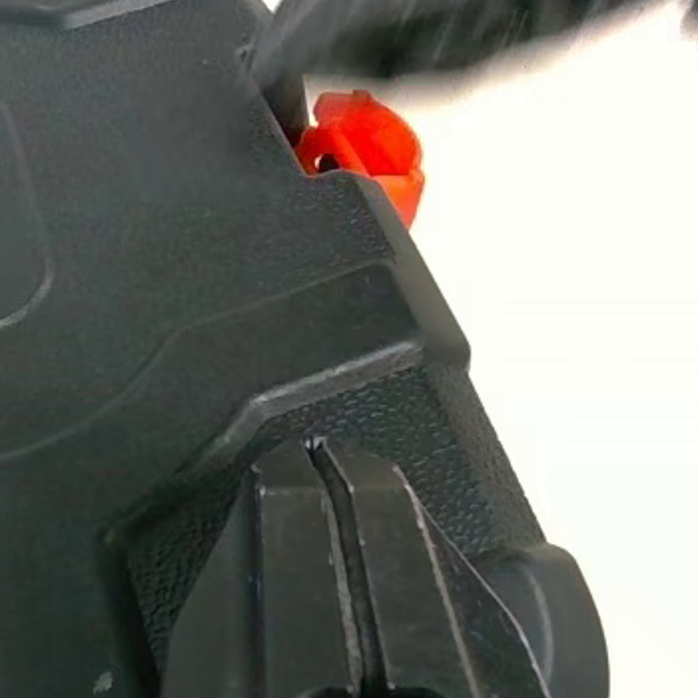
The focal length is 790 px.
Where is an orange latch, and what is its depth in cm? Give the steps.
Location: (363, 148)
Endpoints: (313, 118), (423, 178)
Apparent size = sqrt((423 - 313)**2 + (178 - 118)**2) = 125 px
Actual size ~ 2.5 cm
Depth = focal length * actual size / apparent size = 790 * 2.5 / 125 = 15.8 cm
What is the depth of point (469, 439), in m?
0.111
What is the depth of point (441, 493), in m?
0.106
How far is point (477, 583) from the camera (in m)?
0.069
